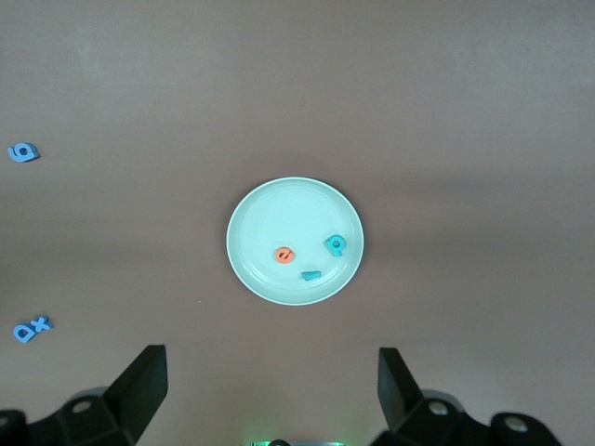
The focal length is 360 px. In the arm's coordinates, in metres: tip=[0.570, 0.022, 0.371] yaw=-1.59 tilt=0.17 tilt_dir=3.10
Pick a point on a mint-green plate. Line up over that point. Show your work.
Mint-green plate: pixel (294, 213)
Going straight down, the gripper lands at: (290, 193)
Error right in the picture: about 0.005 m
Error up in the picture: about -0.030 m
Picture right, in the arm's axes = (cos(yaw), sin(yaw)) = (cos(-1.59), sin(-1.59)) = (-0.019, -1.000)
Picture up, in the arm's axes = (-sin(yaw), cos(yaw)) = (1.000, -0.019)
Move = error right * picture right + error up * picture up = 0.005 * (-0.019, -1.000) + (-0.030) * (1.000, -0.019) = (-0.030, -0.004) m
New position = tip + move = (0.570, 0.022) + (-0.030, -0.004) = (0.540, 0.018) m
Length of the move = sqrt((-0.030)^2 + (-0.004)^2) = 0.030 m
Already lined up (within 0.02 m)? 0.030 >= 0.02, so no
